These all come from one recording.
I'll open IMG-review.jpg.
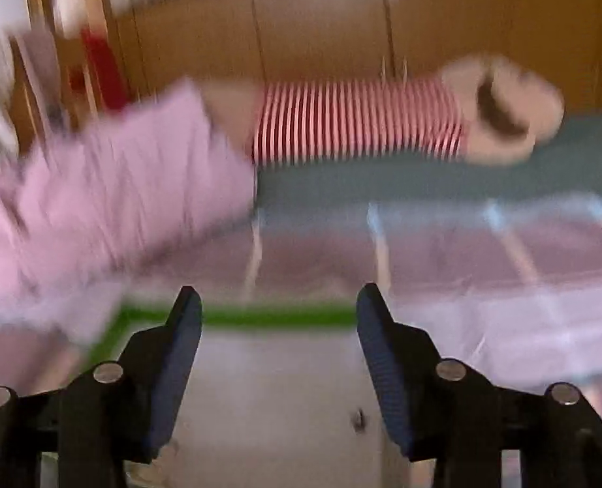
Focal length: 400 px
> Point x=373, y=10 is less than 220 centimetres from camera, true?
yes
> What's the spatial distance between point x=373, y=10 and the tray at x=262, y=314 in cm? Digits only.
96.6
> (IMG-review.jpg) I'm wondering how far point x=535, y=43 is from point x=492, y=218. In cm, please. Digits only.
80.1
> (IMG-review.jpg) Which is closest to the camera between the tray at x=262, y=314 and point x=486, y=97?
tray at x=262, y=314
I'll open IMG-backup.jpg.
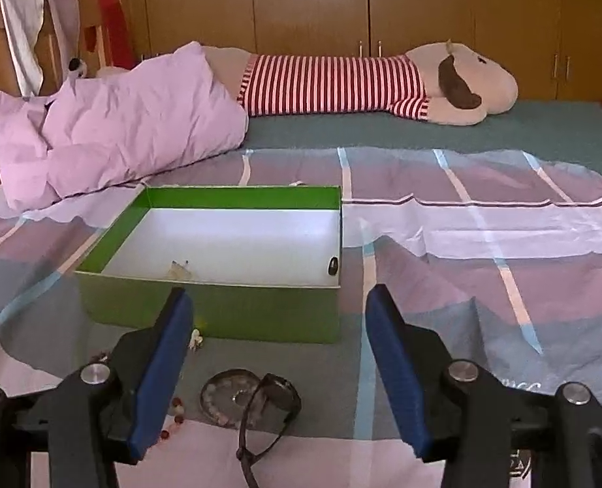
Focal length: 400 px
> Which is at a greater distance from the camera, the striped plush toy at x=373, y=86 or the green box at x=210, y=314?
striped plush toy
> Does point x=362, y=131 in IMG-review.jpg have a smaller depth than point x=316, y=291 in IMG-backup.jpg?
no
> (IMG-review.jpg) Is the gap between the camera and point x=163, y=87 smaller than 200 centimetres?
yes
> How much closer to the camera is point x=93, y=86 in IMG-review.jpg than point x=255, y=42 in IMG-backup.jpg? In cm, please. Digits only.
23.0
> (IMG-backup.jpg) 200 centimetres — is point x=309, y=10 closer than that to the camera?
yes
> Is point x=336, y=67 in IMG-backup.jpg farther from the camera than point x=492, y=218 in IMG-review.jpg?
yes
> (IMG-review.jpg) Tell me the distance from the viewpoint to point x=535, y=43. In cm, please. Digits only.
97.1
